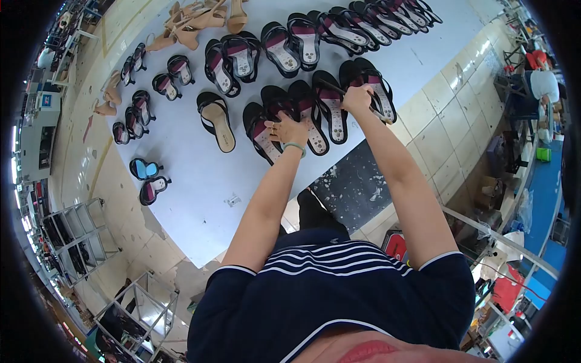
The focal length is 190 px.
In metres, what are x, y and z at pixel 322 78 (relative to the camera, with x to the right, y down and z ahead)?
(0.096, -0.315, 0.562)

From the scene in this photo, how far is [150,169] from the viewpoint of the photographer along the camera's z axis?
22.33 inches

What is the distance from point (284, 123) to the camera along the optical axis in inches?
19.63

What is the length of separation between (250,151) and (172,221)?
46.8cm

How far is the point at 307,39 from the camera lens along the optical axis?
472 millimetres

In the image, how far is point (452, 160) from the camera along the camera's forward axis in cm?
125.3

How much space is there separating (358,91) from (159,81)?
746 millimetres

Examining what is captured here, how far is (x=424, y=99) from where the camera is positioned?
119.4cm

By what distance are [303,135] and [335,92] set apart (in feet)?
0.721

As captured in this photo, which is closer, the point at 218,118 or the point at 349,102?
the point at 349,102

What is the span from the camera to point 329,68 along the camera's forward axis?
557mm

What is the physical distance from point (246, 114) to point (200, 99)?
194 millimetres

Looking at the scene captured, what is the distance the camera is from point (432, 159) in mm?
1253

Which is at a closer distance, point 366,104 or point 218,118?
point 366,104

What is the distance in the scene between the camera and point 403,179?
0.997 feet

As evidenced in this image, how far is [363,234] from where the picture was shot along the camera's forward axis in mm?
1391

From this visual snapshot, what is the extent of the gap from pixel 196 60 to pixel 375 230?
1.623 metres

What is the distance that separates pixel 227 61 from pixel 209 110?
192 mm

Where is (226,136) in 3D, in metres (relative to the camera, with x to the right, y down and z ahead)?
(-0.203, -0.108, 0.530)

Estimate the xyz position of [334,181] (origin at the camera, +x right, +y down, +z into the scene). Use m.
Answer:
(0.149, 0.035, 0.672)
